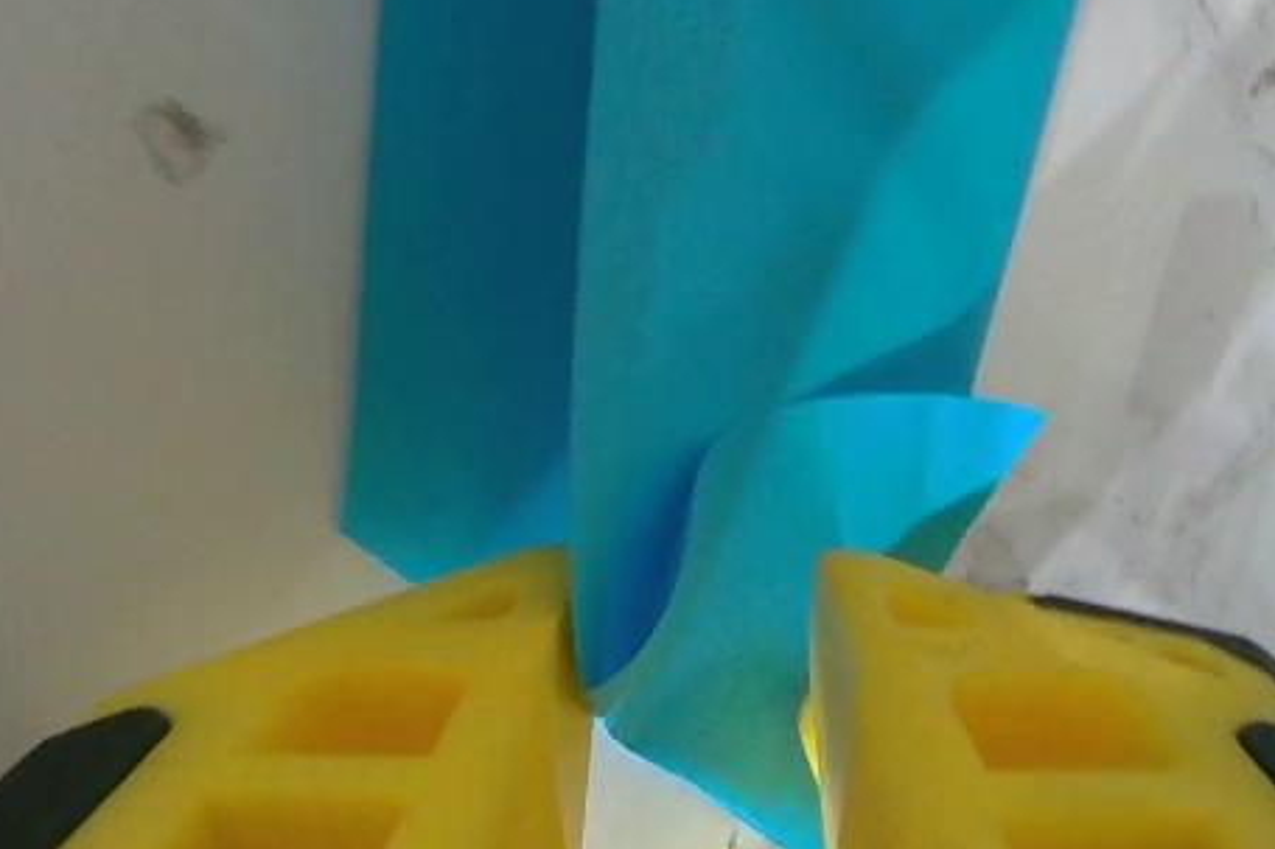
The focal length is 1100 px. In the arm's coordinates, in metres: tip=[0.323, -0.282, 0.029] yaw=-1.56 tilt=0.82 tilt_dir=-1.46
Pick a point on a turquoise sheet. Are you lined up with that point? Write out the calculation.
Turquoise sheet: at (842, 21)
Spot straight below the gripper: (618, 547)
Error right in the picture ≈ 0.040 m
Error up in the picture ≈ 0.042 m
Picture right, in the arm's axes = (cos(yaw), sin(yaw)) = (cos(-1.56), sin(-1.56)) = (0.011, -1.000)
Picture up, in the arm's axes = (-sin(yaw), cos(yaw)) = (1.000, 0.011)
Move = error right * picture right + error up * picture up = 0.040 * (0.011, -1.000) + 0.042 * (1.000, 0.011) = (0.042, -0.040) m
New position = tip + move = (0.323, -0.282) + (0.042, -0.040) = (0.365, -0.322) m
Length of the move = sqrt(0.042^2 + (-0.040)^2) = 0.058 m
Lined up (within 0.02 m)? 0.058 >= 0.02, so no
